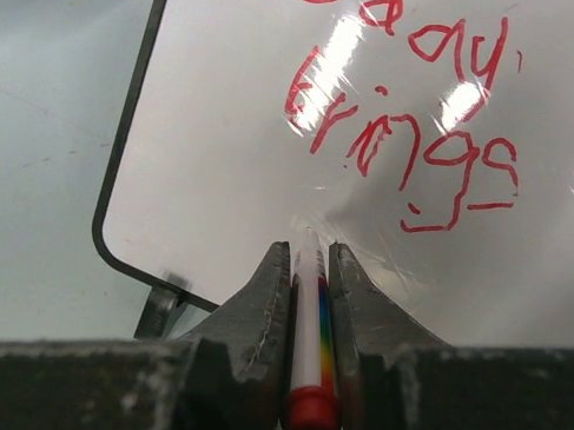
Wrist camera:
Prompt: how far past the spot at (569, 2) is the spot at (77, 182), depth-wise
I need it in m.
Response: ~0.12m

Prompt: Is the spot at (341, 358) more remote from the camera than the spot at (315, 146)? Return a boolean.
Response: false

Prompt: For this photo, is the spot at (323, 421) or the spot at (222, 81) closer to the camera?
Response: the spot at (323, 421)

